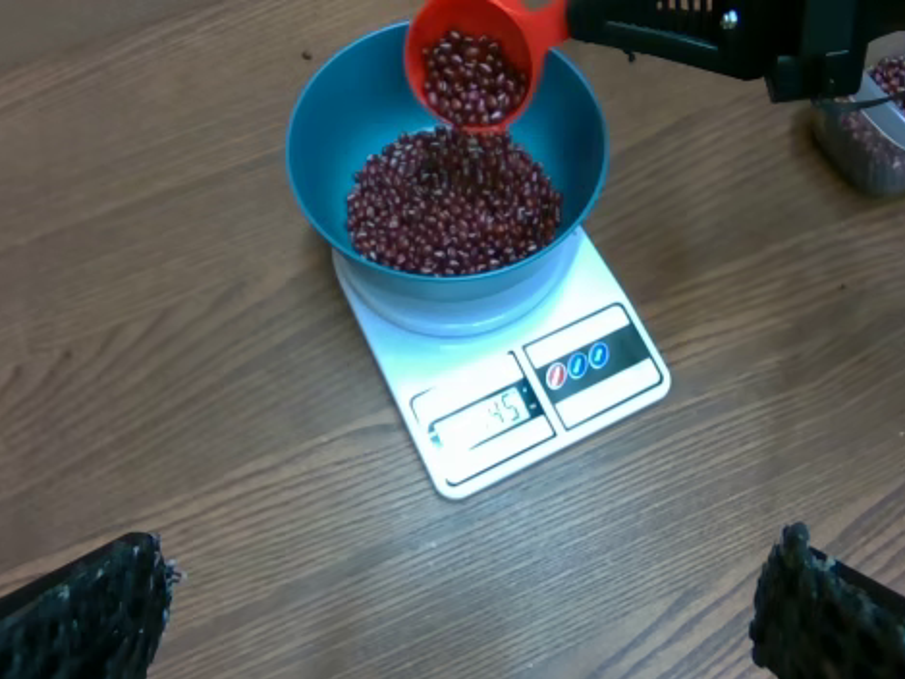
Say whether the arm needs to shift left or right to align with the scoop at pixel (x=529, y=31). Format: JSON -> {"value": "right"}
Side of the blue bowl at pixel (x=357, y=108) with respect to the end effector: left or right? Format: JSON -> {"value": "left"}
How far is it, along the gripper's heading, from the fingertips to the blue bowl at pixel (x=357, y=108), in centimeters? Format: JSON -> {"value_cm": 32.4}
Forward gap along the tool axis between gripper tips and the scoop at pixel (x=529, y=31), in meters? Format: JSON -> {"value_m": 0.233}
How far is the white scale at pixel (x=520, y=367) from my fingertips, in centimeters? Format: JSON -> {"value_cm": 27.4}
